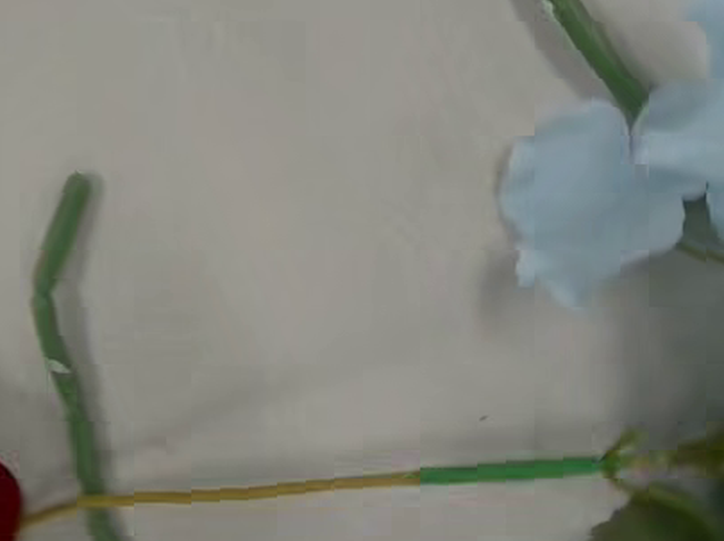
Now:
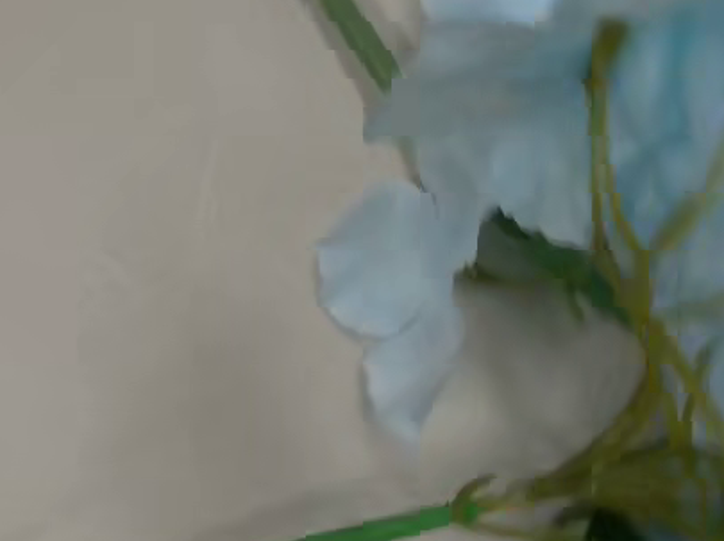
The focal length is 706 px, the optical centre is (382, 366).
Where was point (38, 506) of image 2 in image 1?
[206, 326]
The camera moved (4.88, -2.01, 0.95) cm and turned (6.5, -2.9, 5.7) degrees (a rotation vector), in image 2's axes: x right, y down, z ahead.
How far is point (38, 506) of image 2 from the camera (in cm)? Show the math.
Same point in image 1: (206, 326)
Lens distortion: small
With the camera's turn undone = (206, 326) rotated by (-6.5, 2.9, -5.7) degrees = (244, 422)
Shift in x = 244 − 38 = 206 px
Pixels from centre = 244 − 382 = -138 px
Depth = (focal length × move right − pixels from centre × move ahead) / shift = (706 × 4.88 − (-138) × 0.95) / 206 = (3445.28 − (-131.1)) / 206 = 3576.38 / 206 = 17.4 cm
